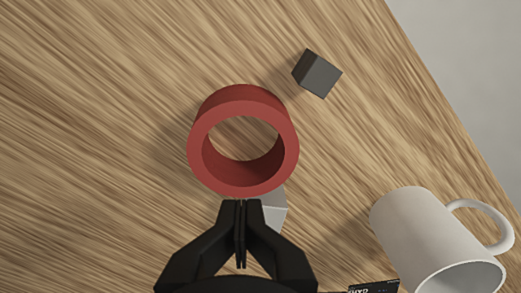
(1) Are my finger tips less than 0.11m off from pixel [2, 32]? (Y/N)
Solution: N
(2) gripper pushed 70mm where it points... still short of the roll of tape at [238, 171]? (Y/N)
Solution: Y
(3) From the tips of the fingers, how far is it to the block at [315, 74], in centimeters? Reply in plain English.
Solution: The straight-line distance between the gripper tips and the block at [315, 74] is 12.8cm.
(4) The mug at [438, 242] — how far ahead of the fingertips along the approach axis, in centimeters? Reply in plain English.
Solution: Depth-wise, along the approach, the mug at [438, 242] lies in front of the fingers by 6.1cm.
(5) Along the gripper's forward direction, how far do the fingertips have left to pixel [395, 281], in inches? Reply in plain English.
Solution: Along the gripper's pointing direction, pixel [395, 281] lies ahead of the fingertips by 5.7in.
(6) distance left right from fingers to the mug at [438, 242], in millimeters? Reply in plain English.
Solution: In the left-right direction, the mug at [438, 242] is displaced from the claw by 189mm to the right.
